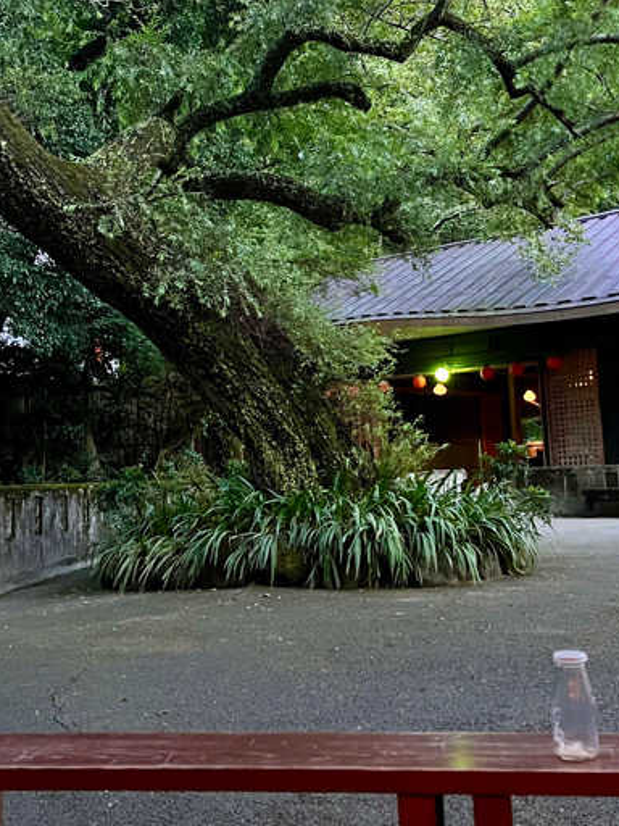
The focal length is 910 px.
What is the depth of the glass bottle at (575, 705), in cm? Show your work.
Edges: (570, 649), (577, 761)
Actual size ≈ 25.7 cm
Size in pixels = √((577 − 570)² + (761 − 649)²) = 112 px
Distance = focal length × actual size ÷ size in pixels = 910 × 25.7 ÷ 112 = 208.8 cm
